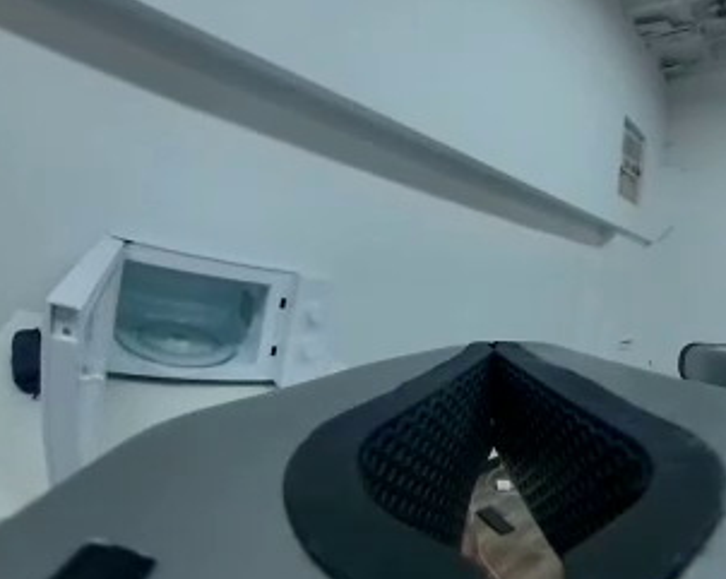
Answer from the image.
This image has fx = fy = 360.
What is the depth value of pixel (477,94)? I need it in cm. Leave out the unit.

112

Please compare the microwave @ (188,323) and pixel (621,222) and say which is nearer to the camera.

microwave @ (188,323)

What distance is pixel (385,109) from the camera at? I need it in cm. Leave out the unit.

99

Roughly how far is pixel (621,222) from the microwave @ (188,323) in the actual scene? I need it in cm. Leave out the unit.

224

